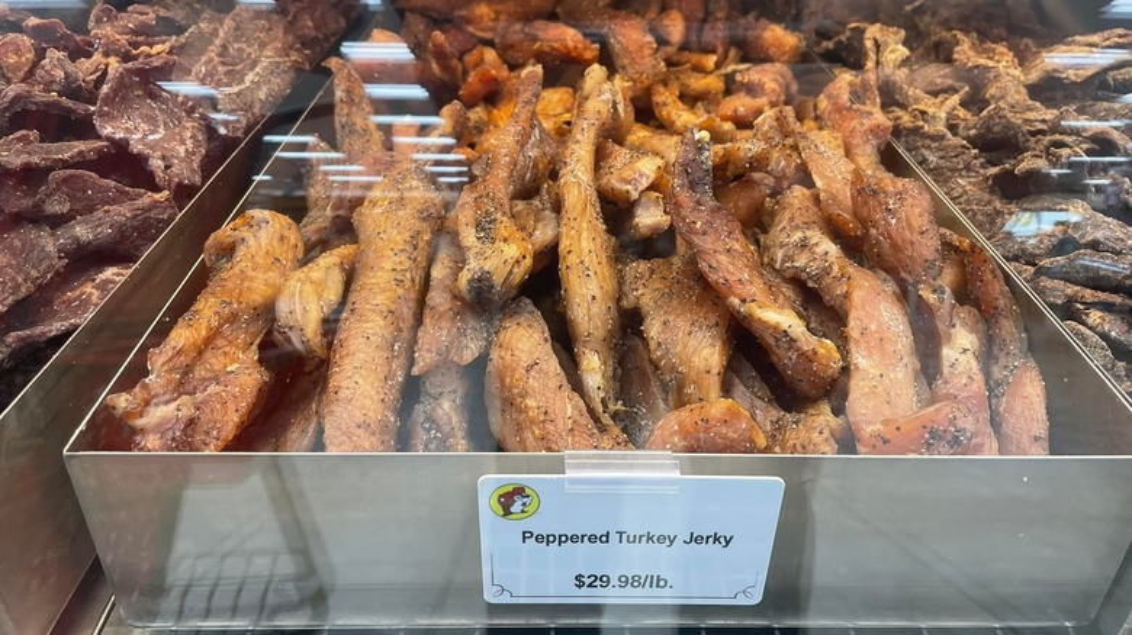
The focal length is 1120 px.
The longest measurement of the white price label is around 0.102 meters.
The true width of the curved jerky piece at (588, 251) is 0.023 meters.
